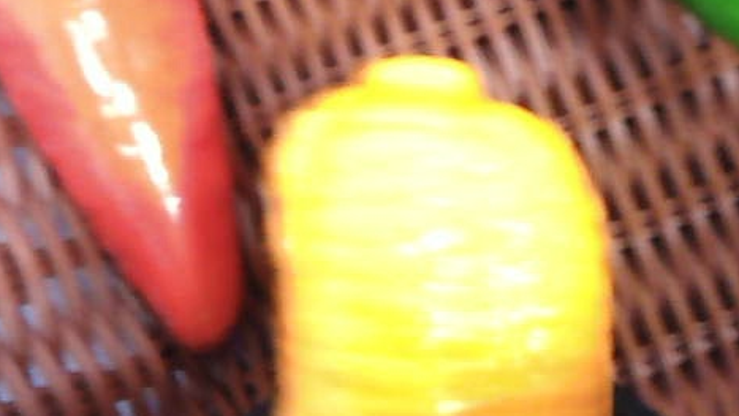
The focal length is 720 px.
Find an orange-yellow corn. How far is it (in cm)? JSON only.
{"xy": [439, 350], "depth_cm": 7.8}
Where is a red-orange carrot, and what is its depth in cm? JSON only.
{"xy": [108, 81], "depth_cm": 10.9}
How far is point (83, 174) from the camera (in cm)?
11.4
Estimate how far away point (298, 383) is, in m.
0.085
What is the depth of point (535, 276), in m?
0.083
